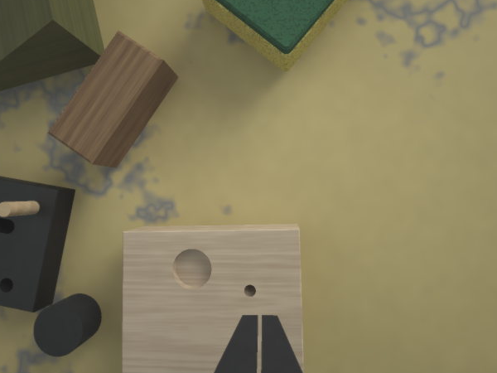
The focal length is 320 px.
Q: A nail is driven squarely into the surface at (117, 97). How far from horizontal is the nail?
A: 90 deg
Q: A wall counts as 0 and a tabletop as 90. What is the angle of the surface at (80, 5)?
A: 0 deg
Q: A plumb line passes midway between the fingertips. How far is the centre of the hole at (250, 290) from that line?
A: 0.6 cm
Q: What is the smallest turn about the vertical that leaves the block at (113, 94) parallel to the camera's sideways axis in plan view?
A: 56 deg
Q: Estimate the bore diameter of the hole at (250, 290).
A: 0.5 cm
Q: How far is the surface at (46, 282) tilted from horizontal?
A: 90 deg
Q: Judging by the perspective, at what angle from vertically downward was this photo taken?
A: 6 deg
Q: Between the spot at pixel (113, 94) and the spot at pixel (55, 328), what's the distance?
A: 10.9 cm
